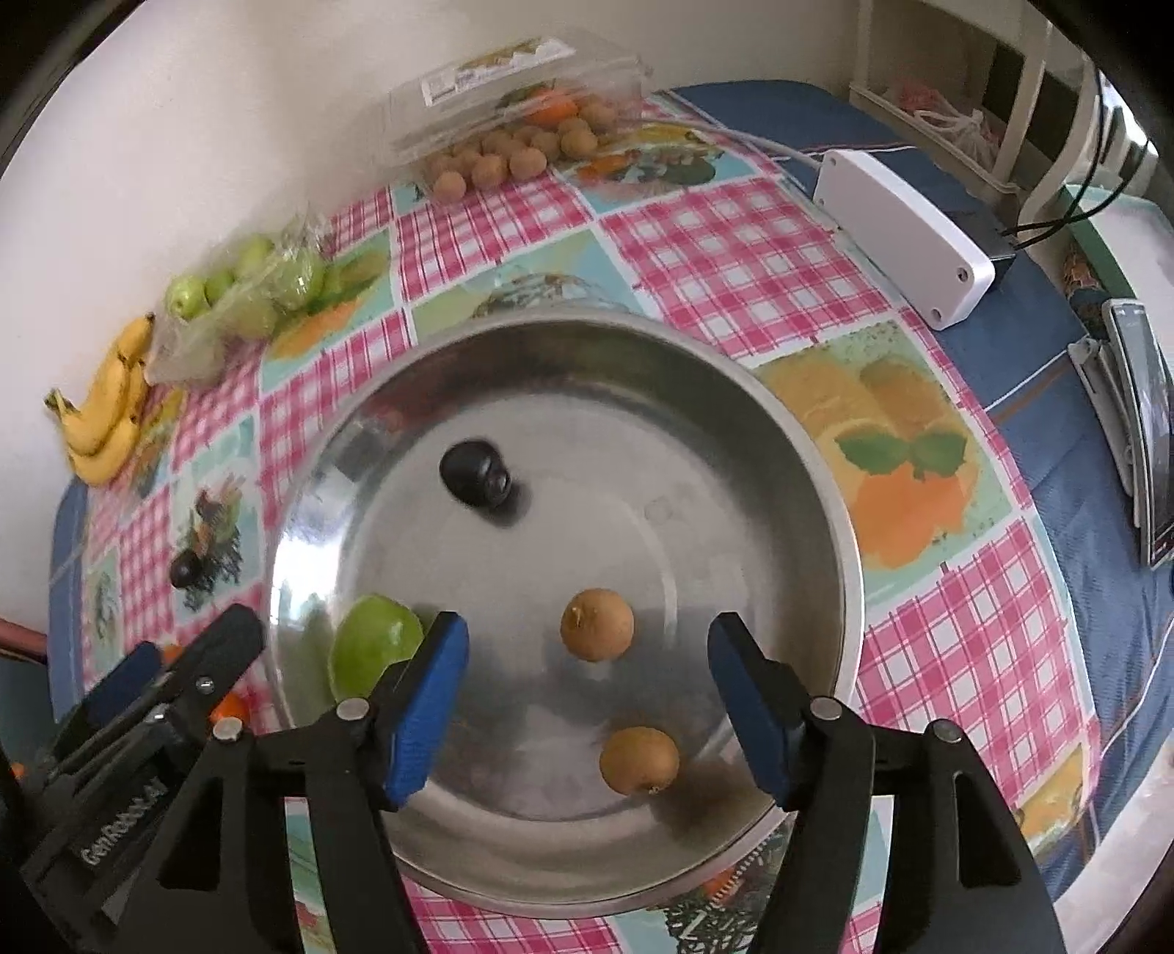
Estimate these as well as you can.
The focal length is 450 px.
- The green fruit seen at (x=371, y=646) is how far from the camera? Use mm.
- 144mm, roughly.
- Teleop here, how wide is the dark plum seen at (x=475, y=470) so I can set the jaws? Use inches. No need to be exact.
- Looks like 1in.
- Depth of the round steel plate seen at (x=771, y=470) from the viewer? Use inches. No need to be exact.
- The round steel plate seen at (x=771, y=470) sits about 6in away.
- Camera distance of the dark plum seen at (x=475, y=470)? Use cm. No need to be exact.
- Around 16cm.
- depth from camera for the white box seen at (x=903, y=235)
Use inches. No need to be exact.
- Approximately 6in.
